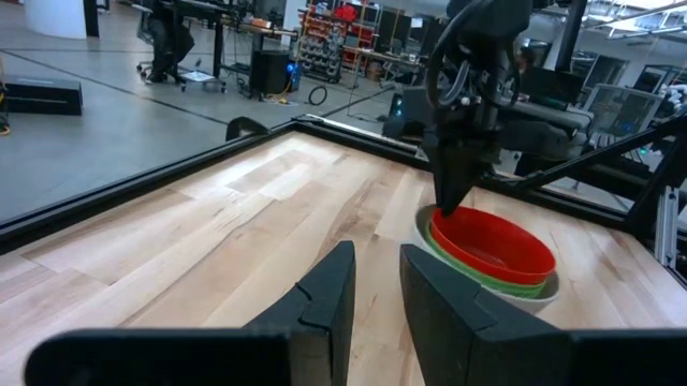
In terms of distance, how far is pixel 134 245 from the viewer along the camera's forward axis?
0.361 metres

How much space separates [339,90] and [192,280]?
4412 mm

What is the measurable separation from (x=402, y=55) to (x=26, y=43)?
432.4 centimetres

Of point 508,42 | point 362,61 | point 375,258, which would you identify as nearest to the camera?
point 508,42

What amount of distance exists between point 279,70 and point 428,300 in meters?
4.203

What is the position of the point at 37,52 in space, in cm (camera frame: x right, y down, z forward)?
(-339.0, -159.5, 377.2)

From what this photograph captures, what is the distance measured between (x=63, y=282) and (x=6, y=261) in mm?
59

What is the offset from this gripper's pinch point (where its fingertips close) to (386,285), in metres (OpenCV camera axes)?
(0.036, 0.081, 0.285)

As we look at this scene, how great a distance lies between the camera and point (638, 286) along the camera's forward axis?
52.3 centimetres

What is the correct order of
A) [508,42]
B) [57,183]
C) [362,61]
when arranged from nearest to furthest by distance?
[508,42]
[57,183]
[362,61]

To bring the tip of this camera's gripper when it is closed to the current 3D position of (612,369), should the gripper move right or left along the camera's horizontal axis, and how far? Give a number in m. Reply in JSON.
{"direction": "right", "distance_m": 0.018}

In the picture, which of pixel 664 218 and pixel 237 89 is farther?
pixel 237 89

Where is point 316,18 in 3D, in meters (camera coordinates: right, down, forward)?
(-0.368, -2.164, 4.185)

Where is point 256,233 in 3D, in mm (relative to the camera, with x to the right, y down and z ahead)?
(-113, 45, 433)

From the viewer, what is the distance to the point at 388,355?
304 mm

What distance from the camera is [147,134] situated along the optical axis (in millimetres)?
2562

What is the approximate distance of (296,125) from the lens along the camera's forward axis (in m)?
0.855

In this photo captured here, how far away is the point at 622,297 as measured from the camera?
0.486m

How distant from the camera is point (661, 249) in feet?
2.061

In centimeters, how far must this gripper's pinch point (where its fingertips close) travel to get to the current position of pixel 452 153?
26.4

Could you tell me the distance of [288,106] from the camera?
12.516ft

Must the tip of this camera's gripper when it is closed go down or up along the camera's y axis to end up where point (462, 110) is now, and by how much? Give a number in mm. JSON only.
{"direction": "up", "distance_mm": 100}

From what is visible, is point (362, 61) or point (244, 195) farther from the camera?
point (362, 61)

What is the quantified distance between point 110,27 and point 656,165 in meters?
6.676

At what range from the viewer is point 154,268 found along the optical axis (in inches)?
13.28

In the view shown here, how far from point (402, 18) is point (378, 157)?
149.21 inches

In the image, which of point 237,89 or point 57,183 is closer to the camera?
point 57,183
